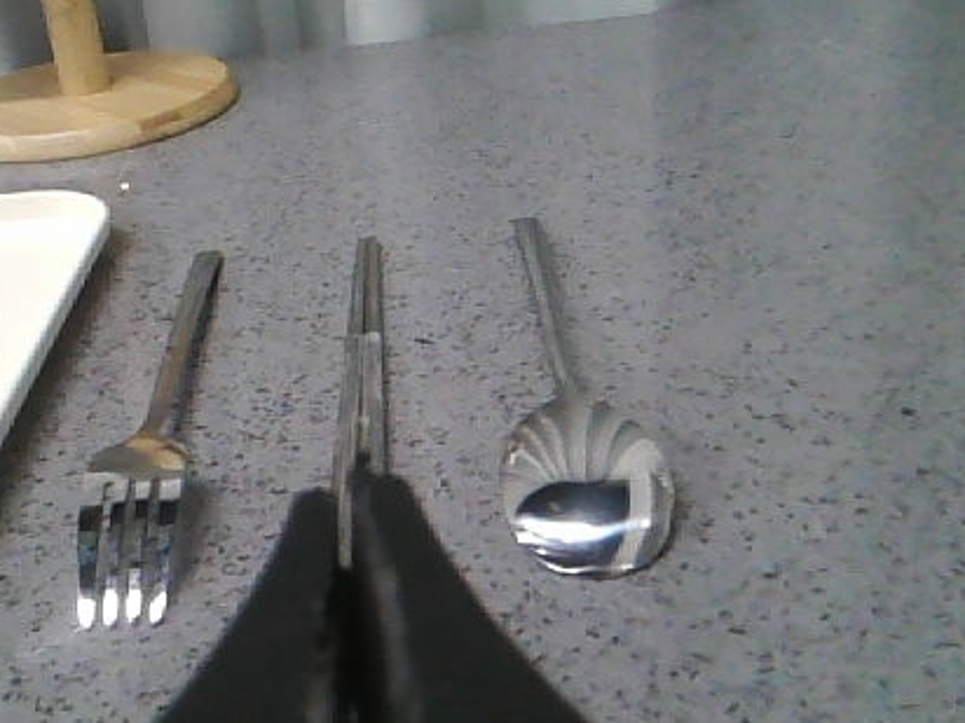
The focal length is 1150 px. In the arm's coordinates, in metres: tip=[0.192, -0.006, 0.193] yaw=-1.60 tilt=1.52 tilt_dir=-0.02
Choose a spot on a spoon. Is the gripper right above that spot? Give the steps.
Spoon: at (586, 485)
Going straight down, the gripper lands: below the picture
Offset right in the picture ~ 0.043 m
Offset up in the picture ~ 0.119 m
Picture right, in the arm's axes = (cos(yaw), sin(yaw)) = (cos(-1.60), sin(-1.60)) = (-0.029, -1.000)
Picture up, in the arm's axes = (-sin(yaw), cos(yaw)) = (1.000, -0.029)
Move = offset right * picture right + offset up * picture up = 0.043 * (-0.029, -1.000) + 0.119 * (1.000, -0.029) = (0.118, -0.046) m
Goal = tip + move = (0.192, -0.006) + (0.118, -0.046) = (0.310, -0.052) m
Distance to move = sqrt(0.118**2 + (-0.046)**2) = 0.127 m
Lined up (within 0.02 m)? 0.127 >= 0.02, so no
